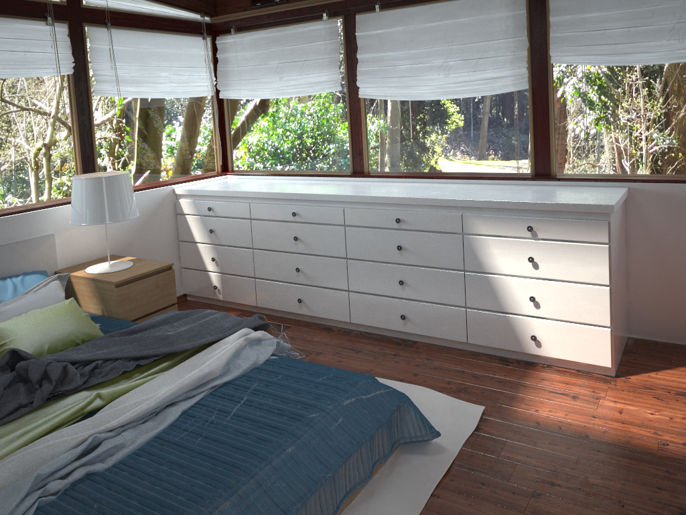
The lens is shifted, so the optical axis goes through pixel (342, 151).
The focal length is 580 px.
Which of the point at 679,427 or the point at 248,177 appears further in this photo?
the point at 248,177

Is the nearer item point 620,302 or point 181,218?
point 620,302

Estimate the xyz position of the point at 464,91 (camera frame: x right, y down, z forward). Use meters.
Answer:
(0.80, -0.39, 3.84)

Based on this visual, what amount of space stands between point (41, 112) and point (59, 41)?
0.48 metres

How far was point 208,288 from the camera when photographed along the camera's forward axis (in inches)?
173

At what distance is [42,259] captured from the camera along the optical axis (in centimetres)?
357

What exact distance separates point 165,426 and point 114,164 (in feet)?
8.18

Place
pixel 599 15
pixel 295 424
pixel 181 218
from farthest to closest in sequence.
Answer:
pixel 181 218
pixel 599 15
pixel 295 424

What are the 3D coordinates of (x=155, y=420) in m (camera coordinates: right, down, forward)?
(-0.69, 0.99, 2.16)

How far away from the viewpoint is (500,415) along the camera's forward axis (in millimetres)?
2643

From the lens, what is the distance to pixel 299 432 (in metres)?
2.07

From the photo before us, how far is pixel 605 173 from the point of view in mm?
3505

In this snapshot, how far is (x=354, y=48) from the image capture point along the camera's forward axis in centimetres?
434

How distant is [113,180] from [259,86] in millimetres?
1583

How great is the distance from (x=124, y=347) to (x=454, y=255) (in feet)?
5.82

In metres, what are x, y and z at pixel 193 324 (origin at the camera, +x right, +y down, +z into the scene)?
(-0.70, 0.81, 2.75)

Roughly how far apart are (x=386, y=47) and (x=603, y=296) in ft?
7.01

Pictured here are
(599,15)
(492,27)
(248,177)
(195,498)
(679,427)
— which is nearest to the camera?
(195,498)

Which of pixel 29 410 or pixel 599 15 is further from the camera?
pixel 599 15

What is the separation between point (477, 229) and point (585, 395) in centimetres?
95

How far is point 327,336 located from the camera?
12.1 feet

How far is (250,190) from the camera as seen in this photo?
163 inches

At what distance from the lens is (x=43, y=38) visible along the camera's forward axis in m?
3.74
